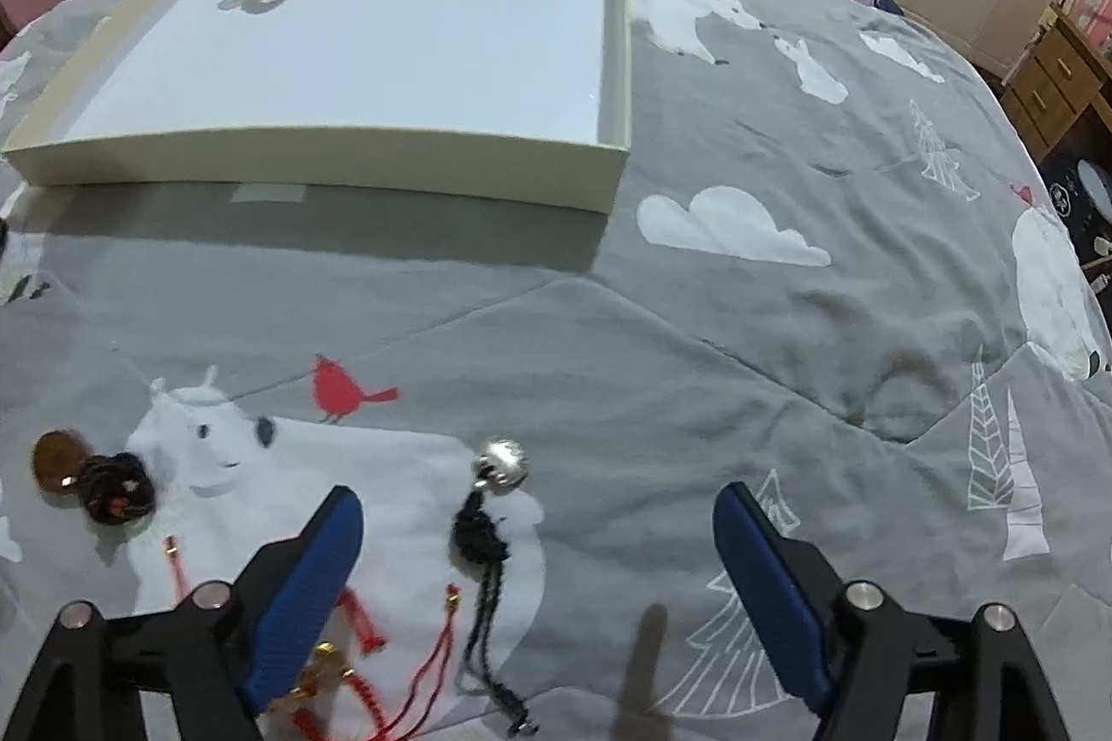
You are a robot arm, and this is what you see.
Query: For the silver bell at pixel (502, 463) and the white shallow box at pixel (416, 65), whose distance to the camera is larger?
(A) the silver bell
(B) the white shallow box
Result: (B) the white shallow box
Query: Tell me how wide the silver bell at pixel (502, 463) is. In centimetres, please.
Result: 1.6 cm.
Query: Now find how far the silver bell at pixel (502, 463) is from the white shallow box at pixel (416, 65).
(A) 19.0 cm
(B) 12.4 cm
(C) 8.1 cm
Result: (A) 19.0 cm
